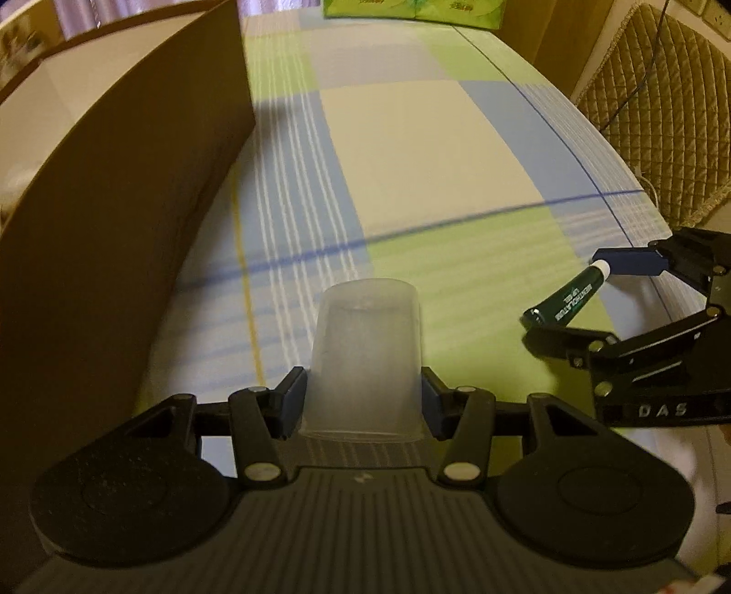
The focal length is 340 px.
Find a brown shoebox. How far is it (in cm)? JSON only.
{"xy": [133, 118], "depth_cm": 11.1}
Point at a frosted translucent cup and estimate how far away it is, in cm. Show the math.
Pixel: (364, 378)
Endpoints: (312, 360), (420, 360)
Apparent size = 420 - 312 = 108 px
Real size ~ 4.7 cm
Depth = focal length * real size / apparent size = 340 * 4.7 / 108 = 14.8 cm
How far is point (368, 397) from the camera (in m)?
0.131
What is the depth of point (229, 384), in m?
0.165
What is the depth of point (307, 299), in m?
0.188
